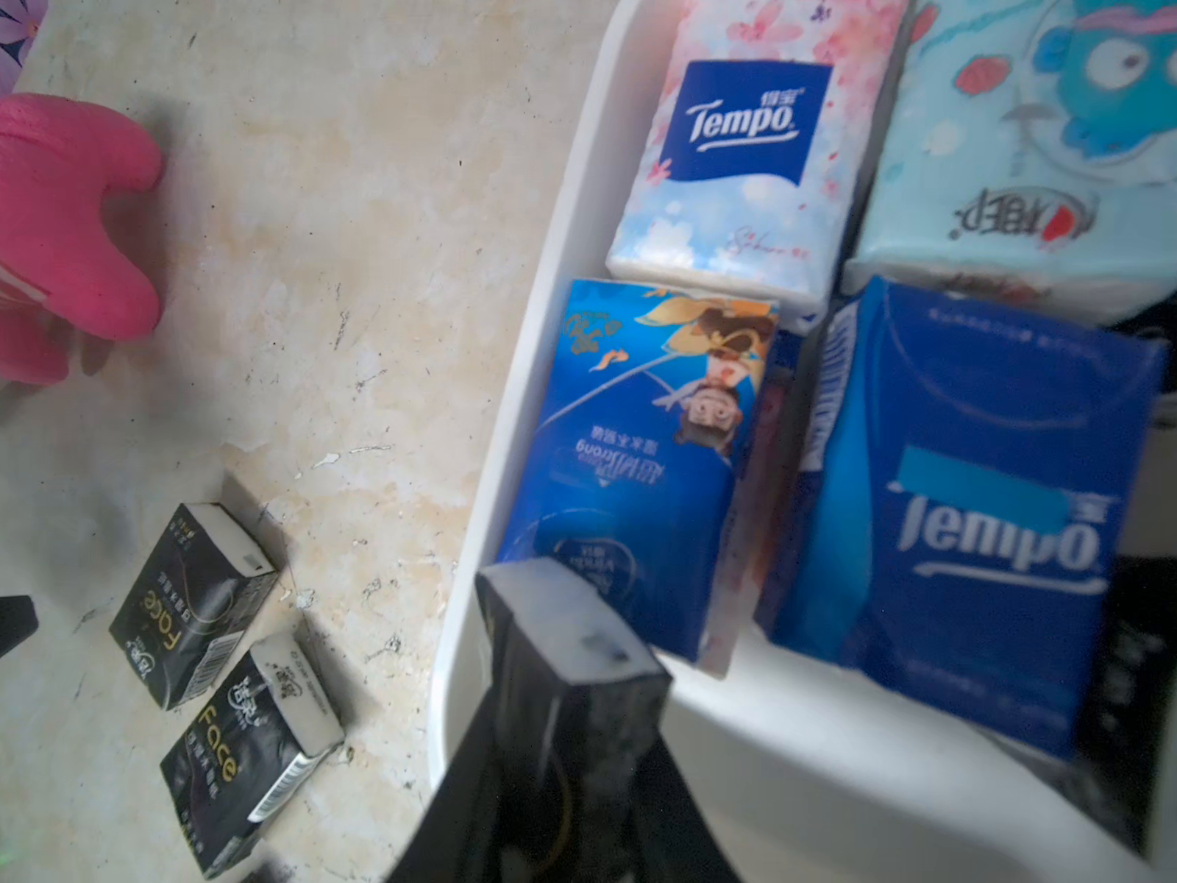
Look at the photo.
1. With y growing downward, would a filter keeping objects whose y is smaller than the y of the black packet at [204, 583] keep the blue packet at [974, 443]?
yes
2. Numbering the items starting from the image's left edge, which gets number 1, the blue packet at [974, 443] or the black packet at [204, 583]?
the black packet
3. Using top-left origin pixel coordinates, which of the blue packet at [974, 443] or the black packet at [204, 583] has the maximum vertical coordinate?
the black packet
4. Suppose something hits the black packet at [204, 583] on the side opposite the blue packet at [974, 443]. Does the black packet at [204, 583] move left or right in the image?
right
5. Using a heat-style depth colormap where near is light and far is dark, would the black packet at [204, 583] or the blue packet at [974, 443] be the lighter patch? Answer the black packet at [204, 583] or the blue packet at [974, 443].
the blue packet
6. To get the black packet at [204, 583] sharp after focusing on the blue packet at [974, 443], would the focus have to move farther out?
yes
